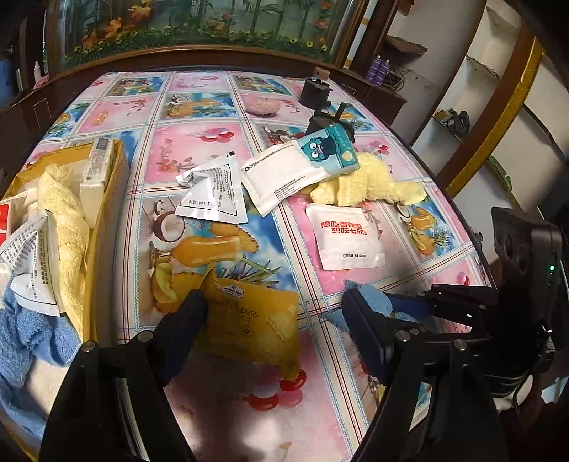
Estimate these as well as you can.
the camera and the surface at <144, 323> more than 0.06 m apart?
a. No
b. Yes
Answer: b.
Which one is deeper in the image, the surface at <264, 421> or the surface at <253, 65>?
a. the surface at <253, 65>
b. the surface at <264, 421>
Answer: a.
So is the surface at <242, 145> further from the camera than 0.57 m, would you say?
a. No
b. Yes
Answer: a.
